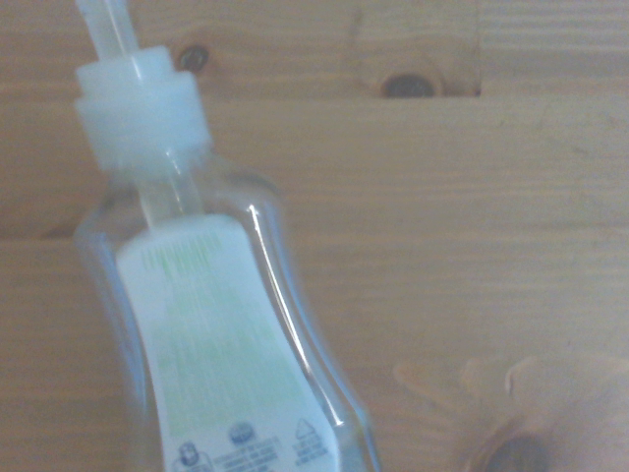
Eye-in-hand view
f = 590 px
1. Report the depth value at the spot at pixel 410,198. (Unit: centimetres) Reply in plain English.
About 21.8 centimeters from the camera.
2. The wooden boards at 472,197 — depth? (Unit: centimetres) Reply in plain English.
Somewhere near 22.0 centimeters.
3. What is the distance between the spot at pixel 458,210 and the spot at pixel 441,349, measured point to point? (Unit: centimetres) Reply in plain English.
They're about 5.1 centimeters apart.
